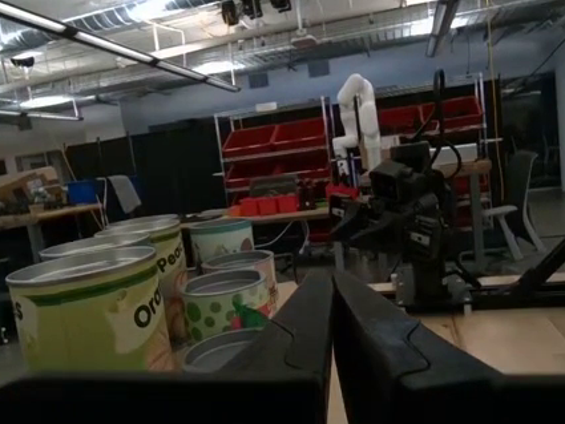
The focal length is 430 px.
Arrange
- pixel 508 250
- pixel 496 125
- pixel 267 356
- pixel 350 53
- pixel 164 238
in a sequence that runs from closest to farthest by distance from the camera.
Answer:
1. pixel 267 356
2. pixel 164 238
3. pixel 508 250
4. pixel 496 125
5. pixel 350 53

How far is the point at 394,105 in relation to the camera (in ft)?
14.88

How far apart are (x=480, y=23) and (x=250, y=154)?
325.4cm

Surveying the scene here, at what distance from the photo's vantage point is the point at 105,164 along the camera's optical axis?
16.460ft

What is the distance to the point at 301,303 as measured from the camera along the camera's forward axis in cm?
8.3

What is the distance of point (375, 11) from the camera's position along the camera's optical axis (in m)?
4.78

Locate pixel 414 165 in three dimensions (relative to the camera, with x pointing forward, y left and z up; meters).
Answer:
(0.634, -0.196, 0.069)

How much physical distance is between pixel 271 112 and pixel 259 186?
4.943 feet

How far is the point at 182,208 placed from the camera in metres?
4.92

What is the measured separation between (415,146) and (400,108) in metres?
3.96

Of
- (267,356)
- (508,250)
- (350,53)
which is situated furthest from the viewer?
(350,53)

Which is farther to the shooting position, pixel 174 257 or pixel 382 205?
pixel 382 205

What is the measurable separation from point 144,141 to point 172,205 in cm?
79.5

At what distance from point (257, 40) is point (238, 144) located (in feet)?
4.91

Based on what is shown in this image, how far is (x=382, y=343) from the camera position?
0.07 m

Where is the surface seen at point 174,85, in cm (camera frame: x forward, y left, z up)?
(559.4, 137.7, 161.7)

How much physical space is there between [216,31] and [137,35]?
35.32 inches

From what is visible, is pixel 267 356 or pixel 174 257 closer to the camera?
pixel 267 356

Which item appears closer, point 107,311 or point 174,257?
point 107,311

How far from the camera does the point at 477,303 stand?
72.0 centimetres

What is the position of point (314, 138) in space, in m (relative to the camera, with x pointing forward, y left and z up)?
(4.117, -0.307, 0.695)

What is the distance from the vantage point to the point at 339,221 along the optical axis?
2.044 feet

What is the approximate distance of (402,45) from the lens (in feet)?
17.76
